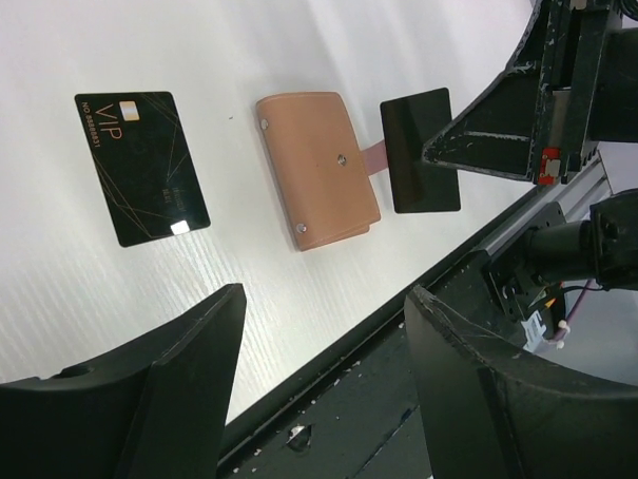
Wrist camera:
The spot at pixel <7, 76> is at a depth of 20.1 cm.
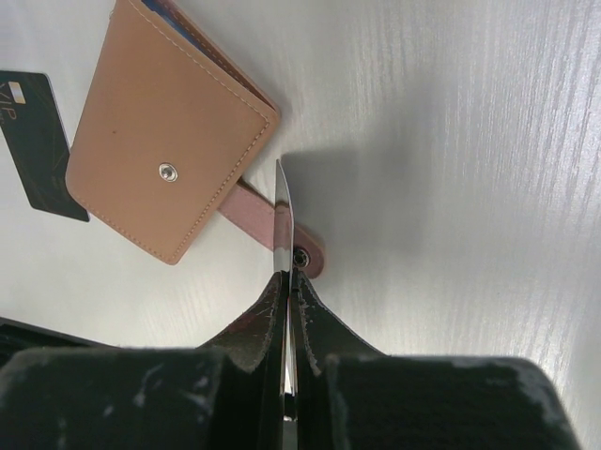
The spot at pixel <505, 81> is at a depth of 11.2 cm.
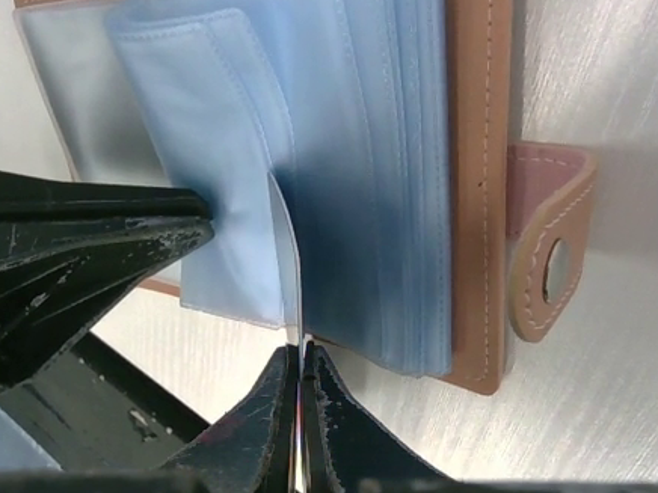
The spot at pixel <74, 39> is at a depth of 18.3 cm.
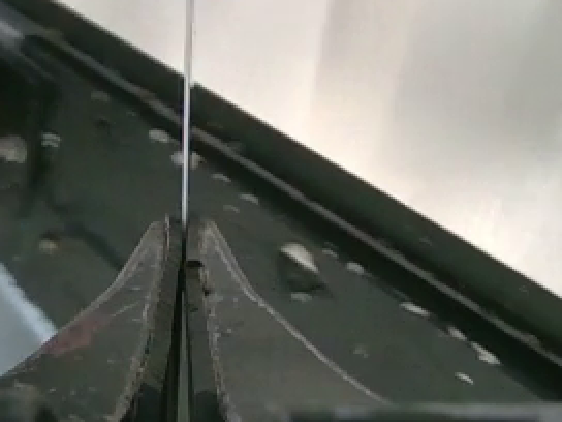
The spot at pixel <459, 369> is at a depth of 21.9 cm.
